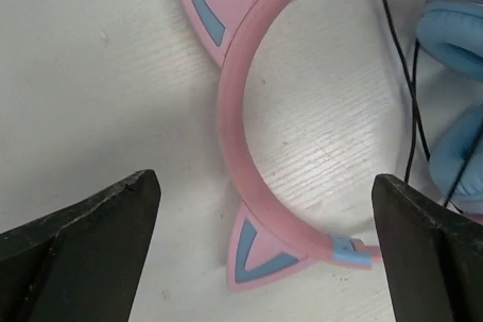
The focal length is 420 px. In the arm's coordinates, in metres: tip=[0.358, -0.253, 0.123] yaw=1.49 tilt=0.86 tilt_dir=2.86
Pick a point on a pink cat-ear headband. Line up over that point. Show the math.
Pink cat-ear headband: pixel (234, 88)
Going straight down, the gripper lands at: (234, 158)
Gap right in the image ≈ -0.001 m
Gap up in the image ≈ 0.039 m
Image right, in the arm's axes = (cos(yaw), sin(yaw)) = (cos(1.49), sin(1.49)) = (0.081, 0.997)
Image up, in the arm's axes = (-sin(yaw), cos(yaw)) = (-0.997, 0.081)
Move = gap right × image right + gap up × image up = -0.001 × (0.081, 0.997) + 0.039 × (-0.997, 0.081) = (-0.039, 0.002) m
Target = tip + move = (0.358, -0.253) + (-0.039, 0.002) = (0.319, -0.251) m
Distance to move = √((-0.039)² + 0.002²) = 0.039 m
Lined up before the move (within 0.02 m)? 0.039 ≥ 0.02, so no
